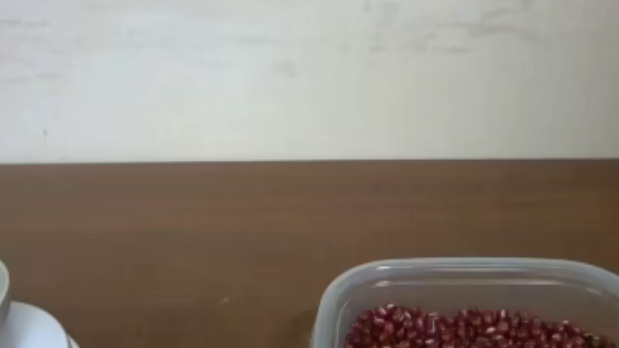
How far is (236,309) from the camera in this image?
411 mm

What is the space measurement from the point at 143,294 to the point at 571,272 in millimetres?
294

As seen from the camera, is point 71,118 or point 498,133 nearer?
point 498,133

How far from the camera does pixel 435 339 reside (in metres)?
0.291

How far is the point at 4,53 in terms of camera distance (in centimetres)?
62.6

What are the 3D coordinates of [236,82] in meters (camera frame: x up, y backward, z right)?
(0.091, -0.613, -0.072)

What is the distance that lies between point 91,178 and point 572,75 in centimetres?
49.9

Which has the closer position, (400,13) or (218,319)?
(218,319)

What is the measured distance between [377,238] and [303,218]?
7.5 cm

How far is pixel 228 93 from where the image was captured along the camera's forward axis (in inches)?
24.36

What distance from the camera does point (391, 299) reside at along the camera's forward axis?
1.019ft

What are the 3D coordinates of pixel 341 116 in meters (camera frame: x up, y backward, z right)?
(0.058, -0.616, 0.034)

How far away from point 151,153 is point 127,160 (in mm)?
29

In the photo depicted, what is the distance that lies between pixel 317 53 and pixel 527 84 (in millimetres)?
211

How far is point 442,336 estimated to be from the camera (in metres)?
0.293

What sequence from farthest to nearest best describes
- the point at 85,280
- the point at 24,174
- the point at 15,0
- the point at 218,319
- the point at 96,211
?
the point at 24,174 → the point at 15,0 → the point at 96,211 → the point at 85,280 → the point at 218,319

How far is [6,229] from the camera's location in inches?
21.26

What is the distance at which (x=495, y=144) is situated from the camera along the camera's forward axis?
60.9 cm

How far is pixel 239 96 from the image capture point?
0.619 metres

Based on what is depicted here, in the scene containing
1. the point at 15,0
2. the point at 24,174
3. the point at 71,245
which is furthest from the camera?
the point at 24,174

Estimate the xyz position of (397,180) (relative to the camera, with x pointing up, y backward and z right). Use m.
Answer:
(-0.007, -0.584, 0.088)

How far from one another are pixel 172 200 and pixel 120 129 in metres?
0.127

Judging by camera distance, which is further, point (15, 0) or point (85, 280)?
point (15, 0)
